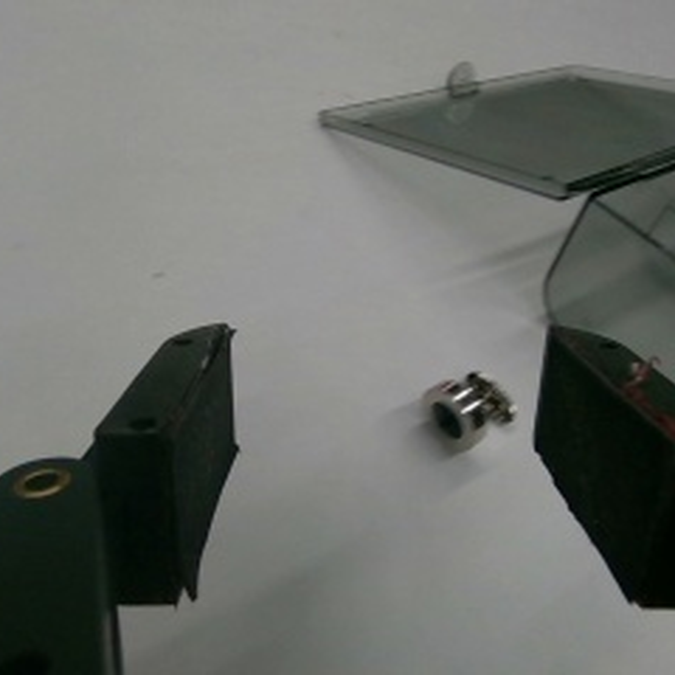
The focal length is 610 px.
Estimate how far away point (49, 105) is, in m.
0.23
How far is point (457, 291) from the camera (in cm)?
20.2
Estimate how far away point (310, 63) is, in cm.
29.7
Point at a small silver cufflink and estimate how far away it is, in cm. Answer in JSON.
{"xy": [465, 409], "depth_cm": 15.1}
